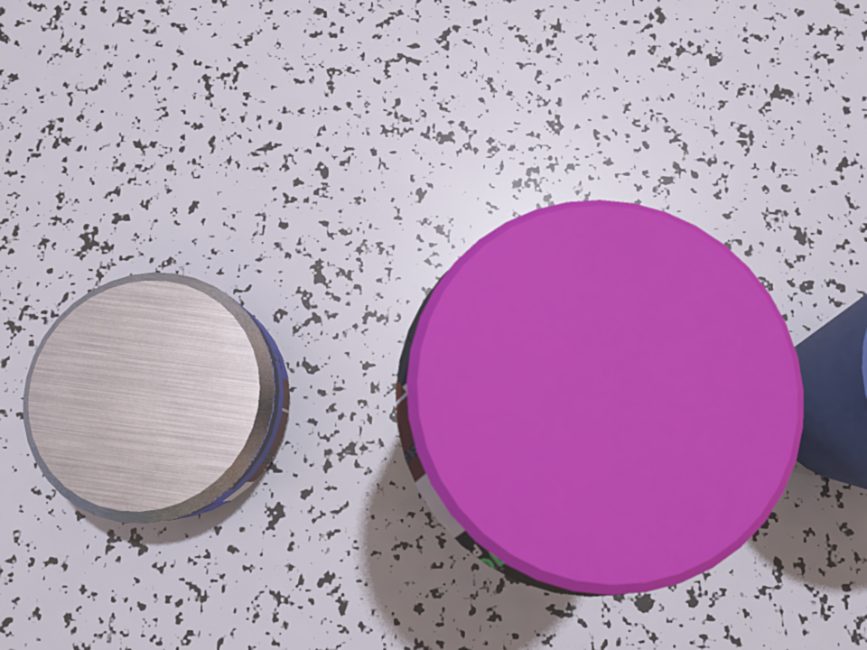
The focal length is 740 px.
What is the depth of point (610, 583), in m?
0.13
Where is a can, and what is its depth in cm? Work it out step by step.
Pixel: (154, 399)
Edges: (23, 413), (288, 380)
Size in the image = √((288 − 23)² + (413 − 380)²) = 267 px
Actual size ≈ 8.7 cm
Distance from the camera = focal length × actual size ÷ size in the image = 740 × 8.7 ÷ 267 = 24.1 cm
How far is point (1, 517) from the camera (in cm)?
27.3
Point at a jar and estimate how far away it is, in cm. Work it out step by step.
Pixel: (600, 400)
Edges: (397, 411), (801, 384)
Size in the image = √((801 − 397)² + (411 − 384)²) = 405 px
Actual size ≈ 7.7 cm
Distance from the camera = focal length × actual size ÷ size in the image = 740 × 7.7 ÷ 405 = 14.1 cm
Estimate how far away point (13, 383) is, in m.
0.28
